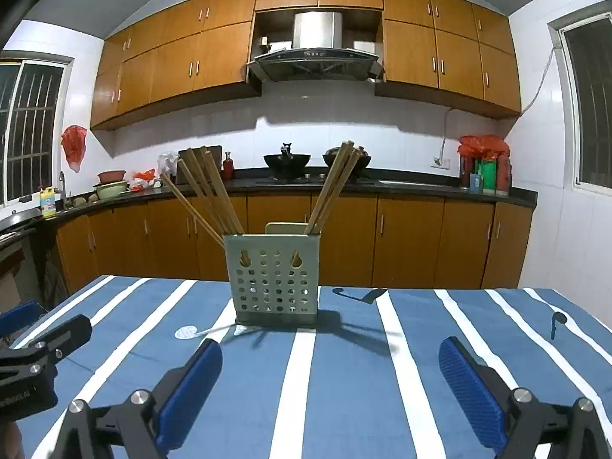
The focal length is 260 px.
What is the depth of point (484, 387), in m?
0.073
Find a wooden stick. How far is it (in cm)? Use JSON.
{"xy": [345, 149], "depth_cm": 26.1}
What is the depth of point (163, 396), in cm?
6.6
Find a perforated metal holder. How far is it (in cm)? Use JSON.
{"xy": [272, 268], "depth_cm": 35.4}
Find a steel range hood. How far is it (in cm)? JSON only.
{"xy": [317, 54], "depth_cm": 125.3}
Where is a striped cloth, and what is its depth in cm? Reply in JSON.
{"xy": [333, 432], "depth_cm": 21.8}
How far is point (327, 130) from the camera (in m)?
1.836
